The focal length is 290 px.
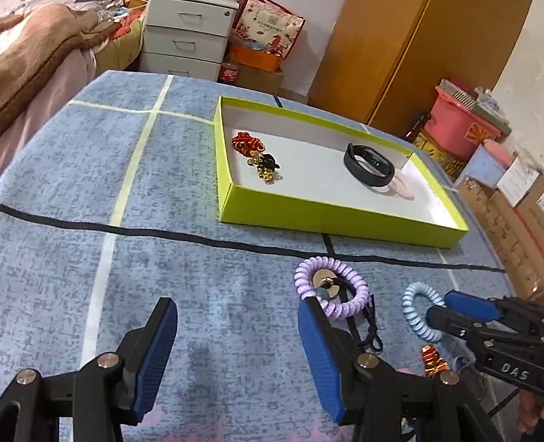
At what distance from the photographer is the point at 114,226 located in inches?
6.47

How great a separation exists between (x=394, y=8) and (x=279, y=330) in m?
1.325

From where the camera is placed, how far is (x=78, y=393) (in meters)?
0.051

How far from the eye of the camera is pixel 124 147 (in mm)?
218

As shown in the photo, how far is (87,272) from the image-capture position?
13.5 centimetres

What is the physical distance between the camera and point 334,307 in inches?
6.59

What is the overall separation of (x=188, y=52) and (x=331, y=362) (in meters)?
1.369

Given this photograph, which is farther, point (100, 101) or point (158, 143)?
point (100, 101)

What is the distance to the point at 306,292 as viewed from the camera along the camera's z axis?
0.561ft

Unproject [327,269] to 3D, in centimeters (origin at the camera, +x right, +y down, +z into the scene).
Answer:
(4.0, 3.4, 20.1)

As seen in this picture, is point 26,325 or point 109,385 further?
point 26,325

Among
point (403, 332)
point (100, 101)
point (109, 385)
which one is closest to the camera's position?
point (109, 385)

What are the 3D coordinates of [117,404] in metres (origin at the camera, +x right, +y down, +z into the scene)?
(-0.038, 0.047, 0.055)

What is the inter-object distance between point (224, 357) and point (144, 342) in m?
0.068

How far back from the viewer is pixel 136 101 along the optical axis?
0.281 m

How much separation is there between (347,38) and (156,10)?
38.17 inches

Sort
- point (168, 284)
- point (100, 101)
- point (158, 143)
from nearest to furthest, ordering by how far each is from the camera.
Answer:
point (168, 284)
point (158, 143)
point (100, 101)

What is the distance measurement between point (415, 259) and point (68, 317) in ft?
0.917

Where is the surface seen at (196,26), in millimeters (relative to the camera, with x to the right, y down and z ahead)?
(-297, -849, 1027)

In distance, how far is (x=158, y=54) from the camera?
1091 mm

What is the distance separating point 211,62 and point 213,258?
128.1 centimetres

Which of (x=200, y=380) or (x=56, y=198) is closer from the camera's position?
(x=200, y=380)

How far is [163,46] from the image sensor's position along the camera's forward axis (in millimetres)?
1067
